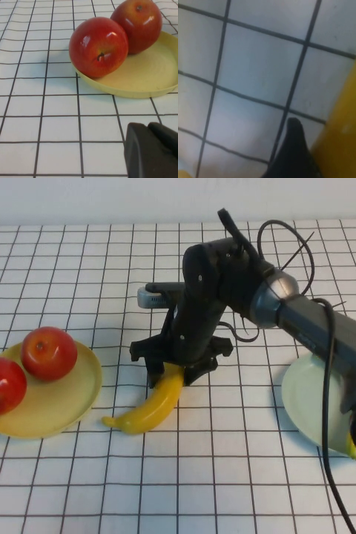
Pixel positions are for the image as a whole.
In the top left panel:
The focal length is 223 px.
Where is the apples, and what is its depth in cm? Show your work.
Location: (98, 46)
Edge pixels: (79, 70), (117, 23)
Apparent size = √((117 - 79)² + (70 - 23)²) = 60 px
Physical size ≈ 8.0 cm
Distance = focal length · physical size / apparent size = 223 · 8.0 / 60 = 29.7 cm
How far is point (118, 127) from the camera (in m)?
0.268
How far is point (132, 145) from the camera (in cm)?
9.3
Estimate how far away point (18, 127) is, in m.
0.279
